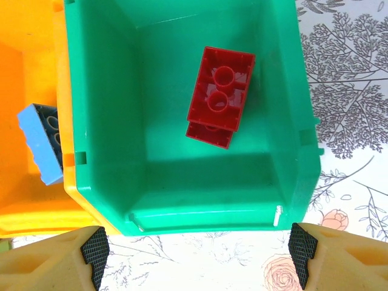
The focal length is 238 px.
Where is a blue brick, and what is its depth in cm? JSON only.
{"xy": [39, 142], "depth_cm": 18.4}
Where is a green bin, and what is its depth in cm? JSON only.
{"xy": [109, 121], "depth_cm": 14.5}
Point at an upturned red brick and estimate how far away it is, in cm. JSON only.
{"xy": [219, 91], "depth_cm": 14.2}
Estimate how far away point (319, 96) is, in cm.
17.7
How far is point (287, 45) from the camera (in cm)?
10.8
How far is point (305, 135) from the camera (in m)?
0.105
